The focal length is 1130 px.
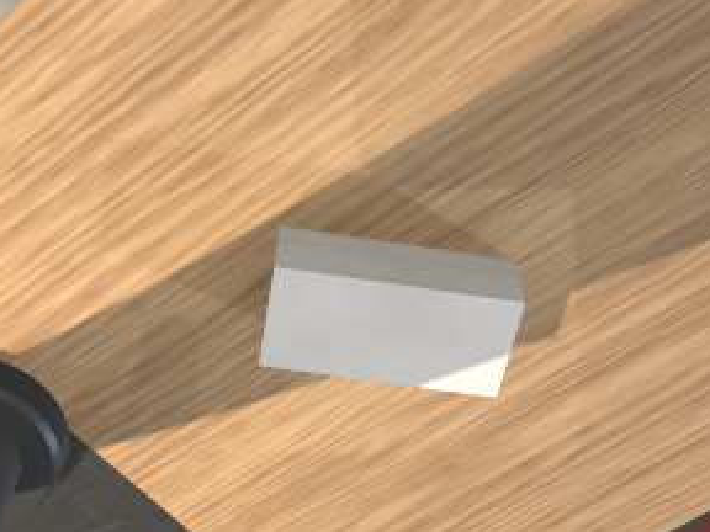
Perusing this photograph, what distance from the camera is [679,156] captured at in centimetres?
46.1

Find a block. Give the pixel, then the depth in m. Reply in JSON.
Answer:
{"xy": [390, 311], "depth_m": 0.464}

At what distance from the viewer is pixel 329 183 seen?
1.537 ft

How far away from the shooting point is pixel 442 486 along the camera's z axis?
560mm

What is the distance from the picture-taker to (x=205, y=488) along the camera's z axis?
22.09 inches

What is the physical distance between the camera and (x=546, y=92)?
0.446m
